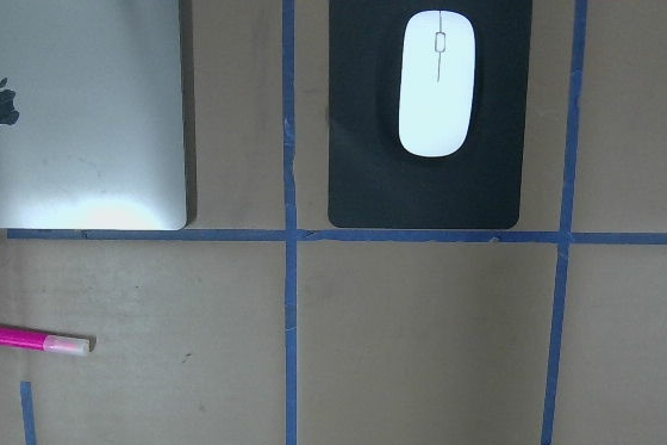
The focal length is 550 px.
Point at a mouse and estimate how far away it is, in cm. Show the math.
Position in the image: (437, 84)
Edge pixels: (401, 81), (474, 86)
Apparent size = sqrt((474 - 401)**2 + (86 - 81)**2) = 73 px
Physical size ~ 5.8 cm
Depth = focal length * physical size / apparent size = 550 * 5.8 / 73 = 43.7 cm
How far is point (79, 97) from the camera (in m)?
0.459
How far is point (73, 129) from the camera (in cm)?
46.3
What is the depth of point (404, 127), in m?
0.452
